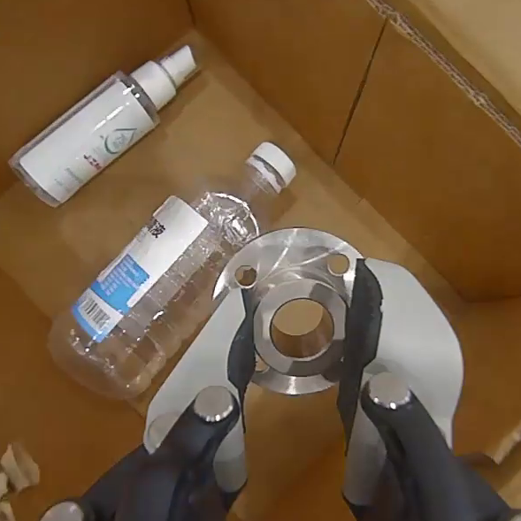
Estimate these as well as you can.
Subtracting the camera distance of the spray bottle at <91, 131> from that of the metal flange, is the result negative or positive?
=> Negative
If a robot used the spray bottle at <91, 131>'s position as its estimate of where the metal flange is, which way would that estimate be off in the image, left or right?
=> Left
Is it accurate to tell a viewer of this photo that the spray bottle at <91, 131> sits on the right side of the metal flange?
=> No
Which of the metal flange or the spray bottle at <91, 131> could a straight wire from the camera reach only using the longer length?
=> The spray bottle
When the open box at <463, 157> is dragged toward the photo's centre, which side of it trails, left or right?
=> Right
